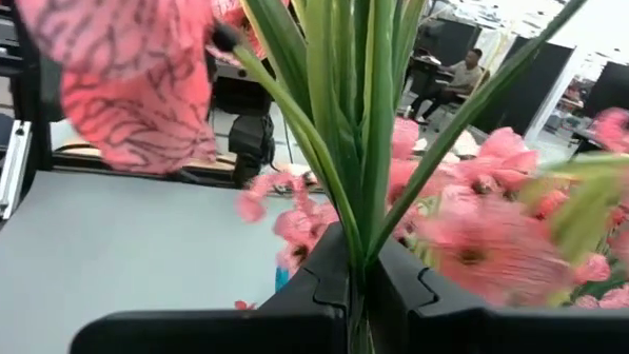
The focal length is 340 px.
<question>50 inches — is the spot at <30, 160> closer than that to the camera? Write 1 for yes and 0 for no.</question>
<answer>1</answer>
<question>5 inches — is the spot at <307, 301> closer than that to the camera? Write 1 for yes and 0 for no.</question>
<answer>1</answer>
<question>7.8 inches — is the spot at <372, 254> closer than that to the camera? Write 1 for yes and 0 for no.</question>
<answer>1</answer>
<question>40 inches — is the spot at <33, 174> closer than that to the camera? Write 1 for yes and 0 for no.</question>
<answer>1</answer>
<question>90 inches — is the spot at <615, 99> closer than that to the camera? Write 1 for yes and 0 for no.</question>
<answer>0</answer>
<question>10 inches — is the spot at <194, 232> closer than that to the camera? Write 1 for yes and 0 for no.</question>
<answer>0</answer>
